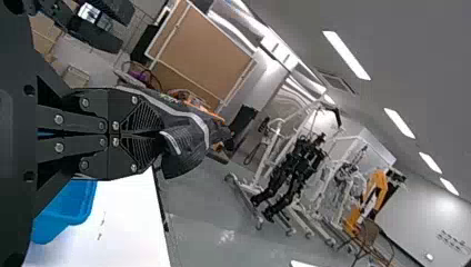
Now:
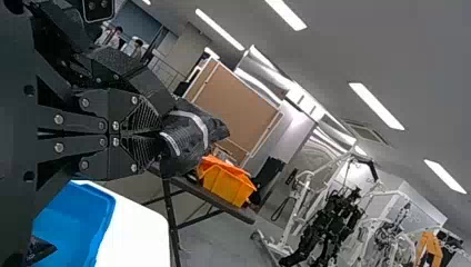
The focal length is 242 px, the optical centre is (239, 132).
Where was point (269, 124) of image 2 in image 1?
[242, 72]
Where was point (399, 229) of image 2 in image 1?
[355, 168]
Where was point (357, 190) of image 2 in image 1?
[322, 135]
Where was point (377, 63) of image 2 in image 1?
[351, 11]
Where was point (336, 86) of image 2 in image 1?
[310, 34]
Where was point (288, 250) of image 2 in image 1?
[259, 189]
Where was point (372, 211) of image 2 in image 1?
[335, 155]
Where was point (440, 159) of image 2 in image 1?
[397, 108]
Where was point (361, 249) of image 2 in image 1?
[323, 187]
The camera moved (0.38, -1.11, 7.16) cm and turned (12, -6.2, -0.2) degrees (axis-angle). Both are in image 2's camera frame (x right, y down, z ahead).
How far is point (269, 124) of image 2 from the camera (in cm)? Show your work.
In image 1: (242, 72)
Lens distortion: small
With the camera's turn undone = (242, 72) rotated by (-12, 6.2, 0.2) degrees = (268, 124)
Disparity in x = 268 - 269 = -1 px, too small to triangulate
Depth: about 397.9 cm
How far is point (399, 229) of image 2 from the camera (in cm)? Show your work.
In image 1: (355, 168)
Lens distortion: small
With the camera's turn undone = (355, 168) rotated by (-12, 6.2, 0.2) degrees = (397, 227)
Disparity in x = 397 - 399 = -2 px, too small to triangulate
Depth: about 333.9 cm
